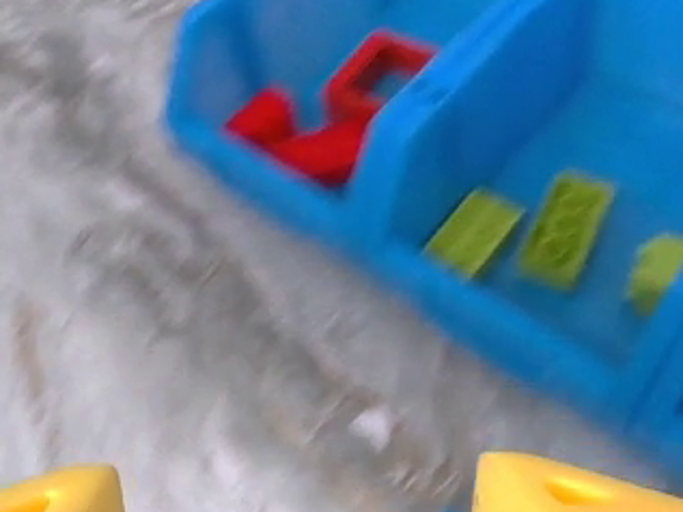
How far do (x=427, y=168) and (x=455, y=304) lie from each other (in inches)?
2.73

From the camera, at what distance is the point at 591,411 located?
1.298ft

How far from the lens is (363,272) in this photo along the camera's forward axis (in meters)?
0.489

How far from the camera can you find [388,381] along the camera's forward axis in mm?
450

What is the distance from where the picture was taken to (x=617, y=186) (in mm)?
501

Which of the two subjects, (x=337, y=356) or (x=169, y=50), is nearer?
(x=337, y=356)

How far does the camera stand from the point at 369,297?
48.0cm

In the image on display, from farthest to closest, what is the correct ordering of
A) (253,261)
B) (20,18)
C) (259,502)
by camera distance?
(20,18) > (253,261) > (259,502)

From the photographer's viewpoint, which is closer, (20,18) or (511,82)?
(511,82)

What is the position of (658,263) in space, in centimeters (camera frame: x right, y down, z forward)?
(15.9, 0.3, 43.5)

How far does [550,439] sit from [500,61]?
0.627 feet

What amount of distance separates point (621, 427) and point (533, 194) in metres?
0.161

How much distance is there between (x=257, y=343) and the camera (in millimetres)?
470

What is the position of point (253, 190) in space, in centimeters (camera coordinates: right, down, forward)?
(-5.1, -3.8, 48.3)

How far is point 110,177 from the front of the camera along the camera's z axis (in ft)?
1.804

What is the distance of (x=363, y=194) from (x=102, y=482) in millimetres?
341

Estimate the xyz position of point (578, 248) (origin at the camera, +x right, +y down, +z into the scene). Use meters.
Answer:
(0.126, -0.005, 0.460)

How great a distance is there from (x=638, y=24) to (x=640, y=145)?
2.83 inches

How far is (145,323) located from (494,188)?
0.721 ft

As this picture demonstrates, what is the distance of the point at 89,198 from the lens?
0.542 meters

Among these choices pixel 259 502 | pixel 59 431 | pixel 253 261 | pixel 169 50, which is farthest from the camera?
pixel 169 50

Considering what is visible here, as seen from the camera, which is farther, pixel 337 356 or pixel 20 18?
pixel 20 18

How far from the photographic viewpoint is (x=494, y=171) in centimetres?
50.0
